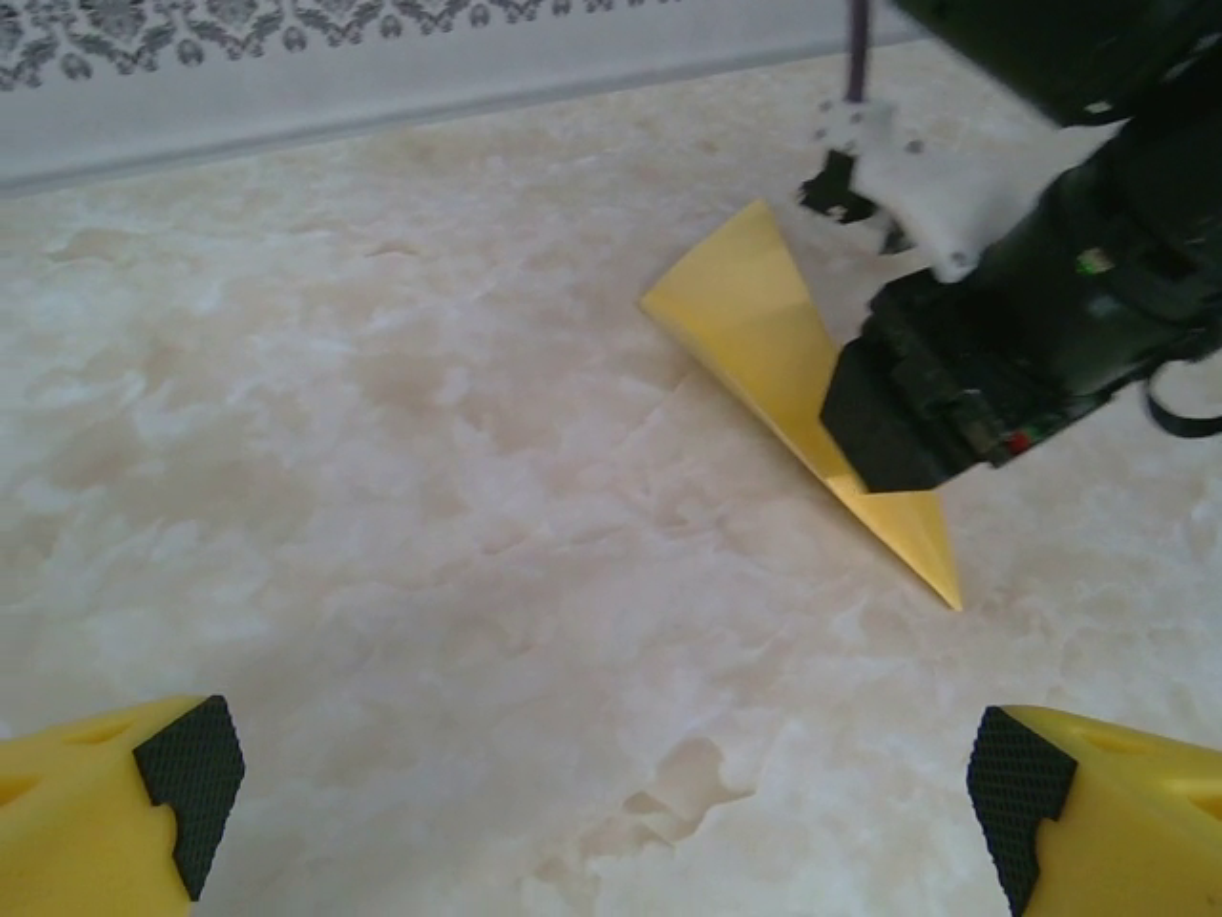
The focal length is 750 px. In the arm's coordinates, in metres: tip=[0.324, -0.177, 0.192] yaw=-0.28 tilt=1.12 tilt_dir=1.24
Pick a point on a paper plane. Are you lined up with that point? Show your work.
Paper plane: at (774, 344)
Going straight down, the gripper lands: below the image
Gap right in the image ≈ 0.094 m
Gap up in the image ≈ 0.228 m
Image right, in the arm's axes = (cos(yaw), sin(yaw)) = (cos(-0.28), sin(-0.28)) = (0.961, -0.276)
Image up, in the arm's axes = (-sin(yaw), cos(yaw)) = (0.276, 0.961)
Move = gap right × image right + gap up × image up = 0.094 × (0.961, -0.276) + 0.228 × (0.276, 0.961) = (0.153, 0.193) m
Goal = tip + move = (0.324, -0.177) + (0.153, 0.193) = (0.477, 0.016) m
Distance to move = √(0.153² + 0.193²) = 0.246 m
Lined up (within 0.02 m)? 0.246 ≥ 0.02, so no
